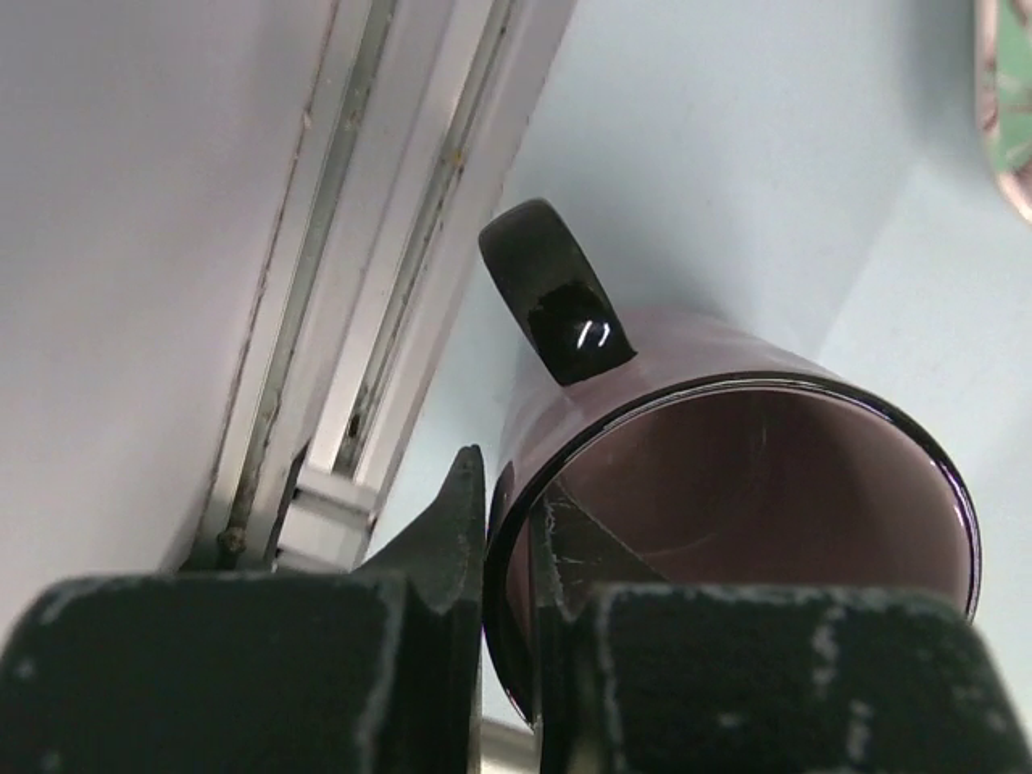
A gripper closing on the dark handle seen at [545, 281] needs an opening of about 0.6 inches.
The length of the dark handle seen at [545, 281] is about 1.3 inches.
